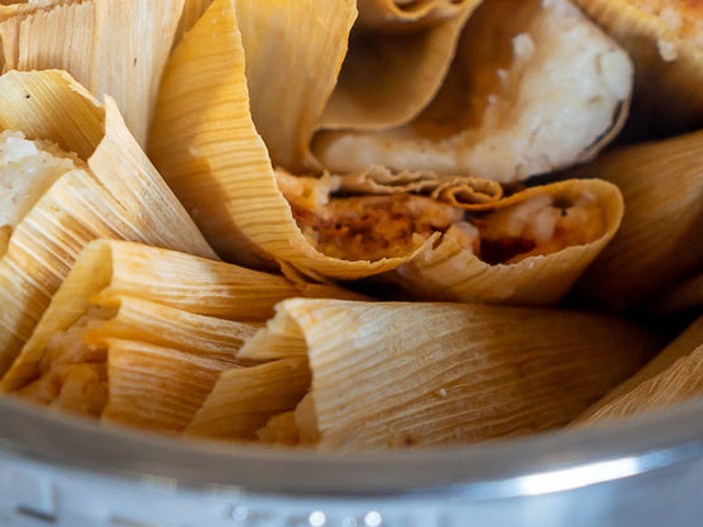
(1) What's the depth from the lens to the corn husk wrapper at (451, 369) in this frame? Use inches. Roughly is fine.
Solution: 15 in.
